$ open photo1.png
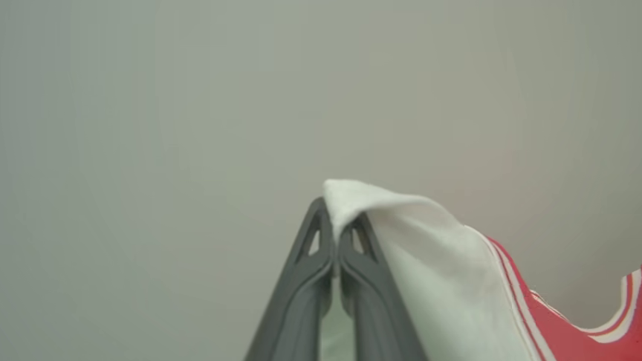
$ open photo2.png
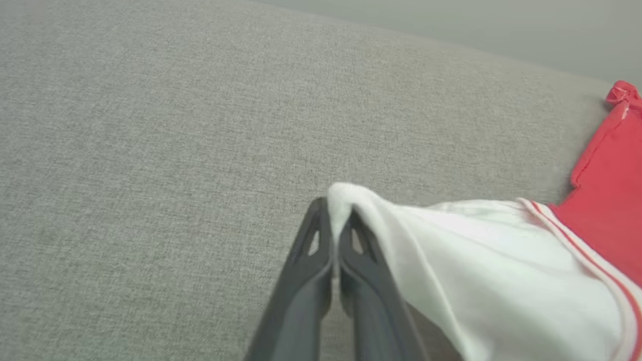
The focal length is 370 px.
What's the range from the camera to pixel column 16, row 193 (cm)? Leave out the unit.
16.7
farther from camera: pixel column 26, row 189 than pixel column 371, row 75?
no
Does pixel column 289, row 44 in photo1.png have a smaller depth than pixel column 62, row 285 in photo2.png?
no
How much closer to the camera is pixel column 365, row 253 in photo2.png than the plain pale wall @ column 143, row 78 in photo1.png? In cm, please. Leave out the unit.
18.5
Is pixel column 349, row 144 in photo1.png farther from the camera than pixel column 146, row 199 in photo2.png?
yes
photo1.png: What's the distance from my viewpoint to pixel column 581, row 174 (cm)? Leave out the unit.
33.6
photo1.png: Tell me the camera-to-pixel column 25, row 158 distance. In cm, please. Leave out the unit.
26.1
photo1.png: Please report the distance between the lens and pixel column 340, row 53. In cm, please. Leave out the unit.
29.3
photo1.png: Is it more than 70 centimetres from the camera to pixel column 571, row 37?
no
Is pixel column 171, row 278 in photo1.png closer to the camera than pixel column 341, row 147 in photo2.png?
no
